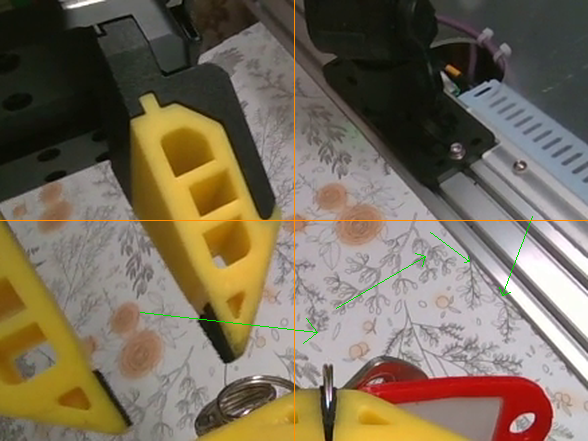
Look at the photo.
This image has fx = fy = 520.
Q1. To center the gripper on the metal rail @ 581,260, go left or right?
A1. Right, as far as I can tell.

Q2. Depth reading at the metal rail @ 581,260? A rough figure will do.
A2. Depth: 35 cm.

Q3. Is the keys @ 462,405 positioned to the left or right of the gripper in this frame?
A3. Right, I think.

